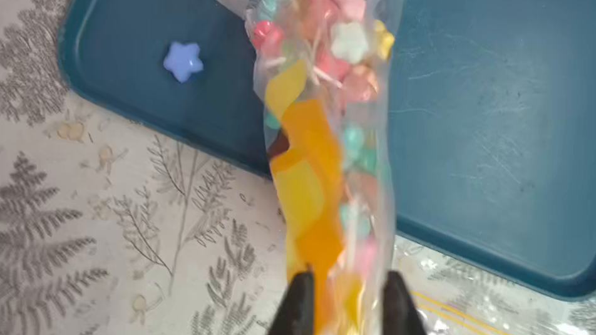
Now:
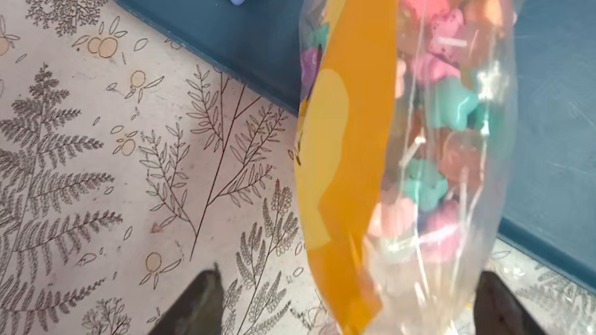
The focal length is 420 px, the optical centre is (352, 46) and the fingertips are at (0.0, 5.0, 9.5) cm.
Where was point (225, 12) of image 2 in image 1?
[173, 89]
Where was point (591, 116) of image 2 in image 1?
[474, 133]
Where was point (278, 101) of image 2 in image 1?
[227, 157]
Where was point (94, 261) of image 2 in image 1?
[88, 311]
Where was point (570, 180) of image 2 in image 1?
[463, 184]
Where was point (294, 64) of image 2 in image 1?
[238, 124]
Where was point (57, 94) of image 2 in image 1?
[36, 177]
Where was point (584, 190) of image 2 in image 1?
[474, 190]
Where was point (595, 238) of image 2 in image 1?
[484, 225]
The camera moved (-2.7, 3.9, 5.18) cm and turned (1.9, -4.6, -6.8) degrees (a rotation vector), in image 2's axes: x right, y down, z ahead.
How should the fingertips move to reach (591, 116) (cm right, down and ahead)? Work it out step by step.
Same point in image 1: (474, 133)
Lens distortion: small
With the camera's turn undone = (474, 133) rotated by (-1.9, 4.6, 6.8) degrees = (500, 167)
Parallax in x = 500 - 591 = -91 px
Pixels from centre = 500 - 352 = 148 px
Depth = (focal length * move right - pixels from centre * move ahead) / parallax = (420 * (-2.7) - 148 * 5.18) / (-91) = (-1134 - 766.64) / (-91) = -1900.64 / (-91) = 20.9 cm
Right of the camera: about 11.9 cm
Down from the camera: about 3.3 cm
From the fingertips = (right, down, depth) - fingertips = (11.9, 3.3, 20.9) - (0.0, 5.0, 9.5) = (11.9, -1.7, 11.4) cm
Would the fingertips close on that exact spot? no
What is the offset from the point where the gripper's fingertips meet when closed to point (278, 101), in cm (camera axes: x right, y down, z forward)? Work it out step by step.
Same point in image 1: (227, 157)
Lens distortion: small, but non-square pixels can throw off triangulation
Depth by eye: about 20.8 cm
Right of the camera: about -3.6 cm
Down from the camera: about 2.5 cm
From the fingertips = (right, down, depth) - fingertips = (-3.6, 2.5, 20.8) - (0.0, 5.0, 9.5) = (-3.6, -2.5, 11.3) cm
Would the fingertips close on that exact spot? no
